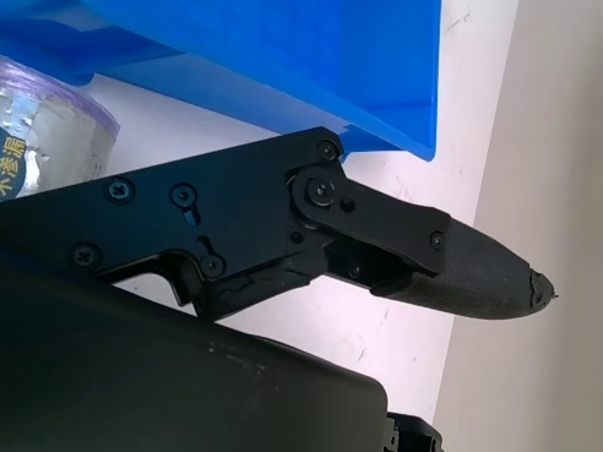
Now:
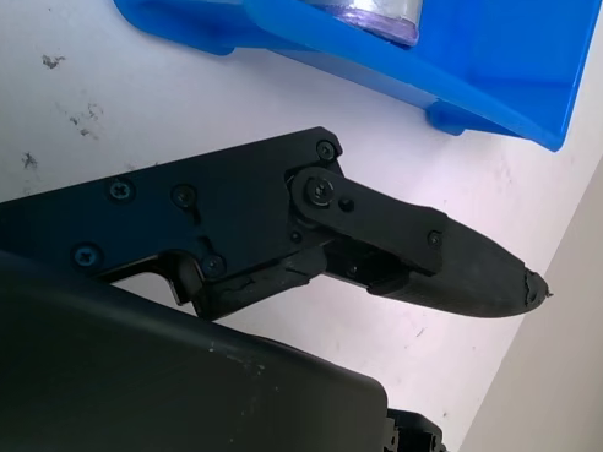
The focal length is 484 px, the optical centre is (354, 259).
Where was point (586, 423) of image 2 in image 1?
[530, 405]
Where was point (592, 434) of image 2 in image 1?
[538, 414]
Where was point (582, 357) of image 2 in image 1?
[513, 346]
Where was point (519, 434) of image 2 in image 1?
[475, 432]
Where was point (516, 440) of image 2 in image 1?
[474, 438]
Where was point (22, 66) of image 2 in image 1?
out of view
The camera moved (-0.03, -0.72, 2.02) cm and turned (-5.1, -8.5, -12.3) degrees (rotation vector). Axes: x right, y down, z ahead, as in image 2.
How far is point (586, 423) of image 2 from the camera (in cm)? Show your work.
Same point in image 1: (530, 405)
Lens distortion: small
Corrected for the turn = (530, 405) rotated by (5.1, 8.5, 12.3) degrees = (577, 410)
Shift in y = 410 − 423 = -13 px
Pixels from centre = 410 − 259 = 151 px
Depth = (focal length × move down − pixels from centre × move ahead) / shift = (484 × (-0.72) − 151 × 2.02) / (-13) = (-348.48 − 305.02) / (-13) = -653.5 / (-13) = 50.3 cm
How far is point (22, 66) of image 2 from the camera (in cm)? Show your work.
Same point in image 1: out of view, so can't triangulate
Depth ≈ 15.1 cm
